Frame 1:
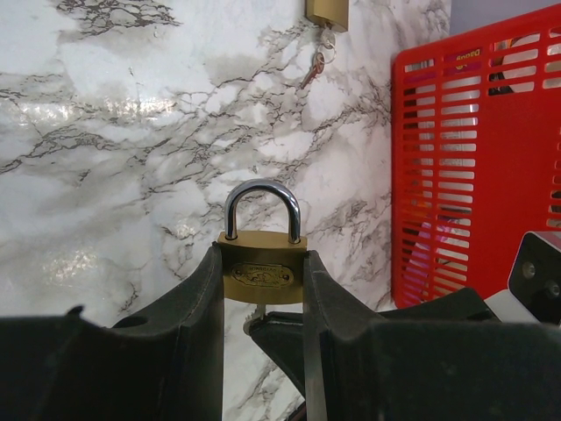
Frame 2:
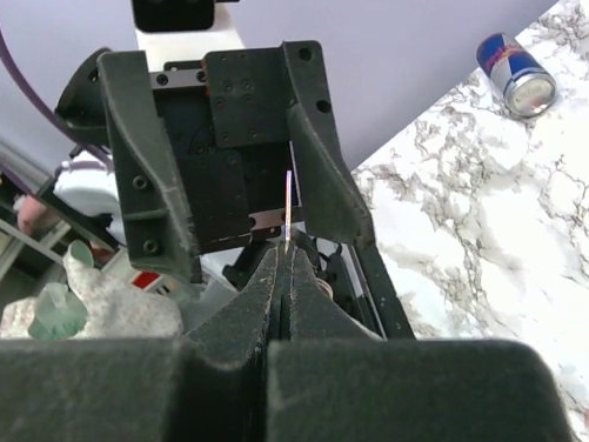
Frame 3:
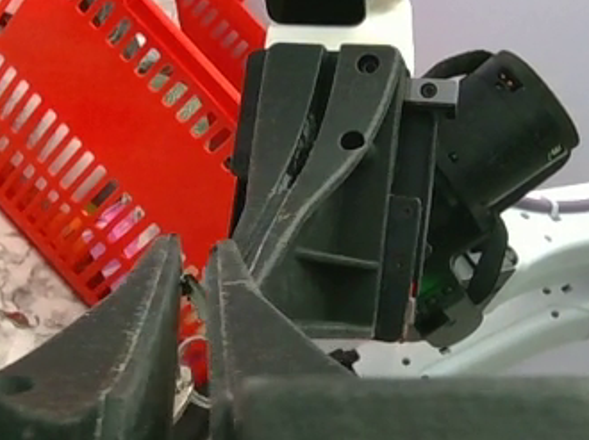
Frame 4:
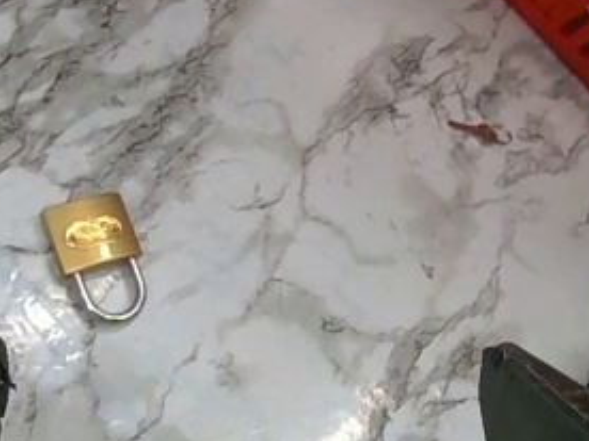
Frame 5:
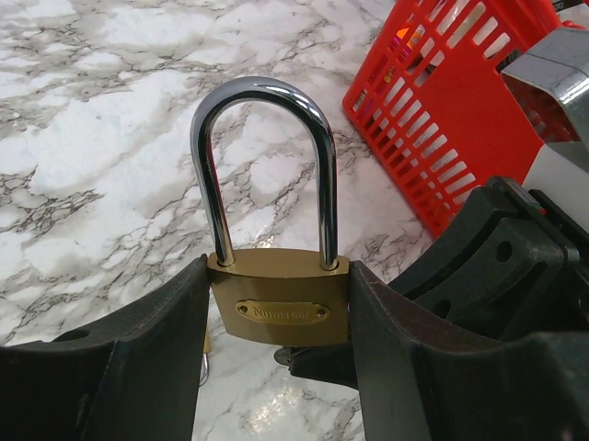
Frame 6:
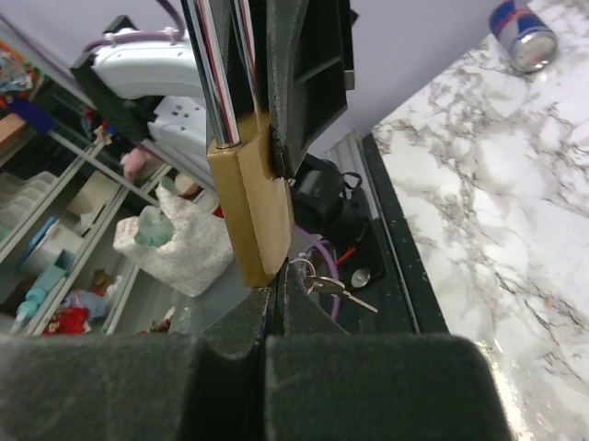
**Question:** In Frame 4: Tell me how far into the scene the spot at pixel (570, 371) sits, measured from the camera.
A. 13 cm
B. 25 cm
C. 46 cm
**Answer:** C. 46 cm

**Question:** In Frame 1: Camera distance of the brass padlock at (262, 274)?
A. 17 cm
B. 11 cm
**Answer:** B. 11 cm

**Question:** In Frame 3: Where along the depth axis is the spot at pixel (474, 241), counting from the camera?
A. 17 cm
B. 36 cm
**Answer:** B. 36 cm

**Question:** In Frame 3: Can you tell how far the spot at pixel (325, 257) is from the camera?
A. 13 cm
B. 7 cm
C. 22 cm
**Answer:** C. 22 cm

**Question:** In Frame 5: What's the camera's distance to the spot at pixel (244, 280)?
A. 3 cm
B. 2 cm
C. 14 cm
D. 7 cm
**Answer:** C. 14 cm

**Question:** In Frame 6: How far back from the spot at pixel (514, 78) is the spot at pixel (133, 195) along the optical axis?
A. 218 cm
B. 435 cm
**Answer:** A. 218 cm

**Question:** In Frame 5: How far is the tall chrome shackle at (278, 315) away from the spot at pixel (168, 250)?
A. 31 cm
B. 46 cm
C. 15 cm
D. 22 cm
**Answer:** D. 22 cm

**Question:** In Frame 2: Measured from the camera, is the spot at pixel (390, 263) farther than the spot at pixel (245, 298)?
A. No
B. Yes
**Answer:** B. Yes

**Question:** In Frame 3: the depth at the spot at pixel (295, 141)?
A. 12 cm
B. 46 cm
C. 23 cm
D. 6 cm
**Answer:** C. 23 cm

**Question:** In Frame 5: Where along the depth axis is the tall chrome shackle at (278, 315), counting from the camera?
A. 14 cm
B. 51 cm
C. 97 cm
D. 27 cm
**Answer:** A. 14 cm

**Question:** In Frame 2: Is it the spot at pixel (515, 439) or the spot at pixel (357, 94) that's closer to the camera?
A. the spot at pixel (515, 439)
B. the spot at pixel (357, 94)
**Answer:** A. the spot at pixel (515, 439)

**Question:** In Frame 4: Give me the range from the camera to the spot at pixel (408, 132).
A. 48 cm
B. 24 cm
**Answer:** A. 48 cm

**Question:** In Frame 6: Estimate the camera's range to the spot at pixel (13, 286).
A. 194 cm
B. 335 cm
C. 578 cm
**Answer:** A. 194 cm

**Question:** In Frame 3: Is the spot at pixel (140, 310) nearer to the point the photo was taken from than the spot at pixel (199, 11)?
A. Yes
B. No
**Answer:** A. Yes

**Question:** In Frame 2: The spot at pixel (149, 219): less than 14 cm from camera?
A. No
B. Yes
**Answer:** A. No

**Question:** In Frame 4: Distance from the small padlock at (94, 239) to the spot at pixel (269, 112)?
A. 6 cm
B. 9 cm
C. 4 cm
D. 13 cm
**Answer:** D. 13 cm

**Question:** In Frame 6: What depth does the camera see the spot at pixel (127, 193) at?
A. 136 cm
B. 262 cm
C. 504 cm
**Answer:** B. 262 cm

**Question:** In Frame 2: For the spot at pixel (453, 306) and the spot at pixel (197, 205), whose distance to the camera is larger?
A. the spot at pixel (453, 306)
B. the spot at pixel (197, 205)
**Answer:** A. the spot at pixel (453, 306)

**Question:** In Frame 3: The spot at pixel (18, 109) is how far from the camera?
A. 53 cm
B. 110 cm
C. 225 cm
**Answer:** A. 53 cm

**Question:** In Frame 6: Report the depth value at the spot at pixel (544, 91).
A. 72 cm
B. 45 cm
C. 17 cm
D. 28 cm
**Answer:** B. 45 cm

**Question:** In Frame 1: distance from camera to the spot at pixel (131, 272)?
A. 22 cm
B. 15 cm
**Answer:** A. 22 cm

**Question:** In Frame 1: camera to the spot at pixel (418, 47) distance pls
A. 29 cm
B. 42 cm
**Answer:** B. 42 cm

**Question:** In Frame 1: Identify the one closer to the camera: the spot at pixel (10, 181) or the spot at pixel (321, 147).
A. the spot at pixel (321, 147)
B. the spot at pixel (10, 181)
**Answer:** B. the spot at pixel (10, 181)

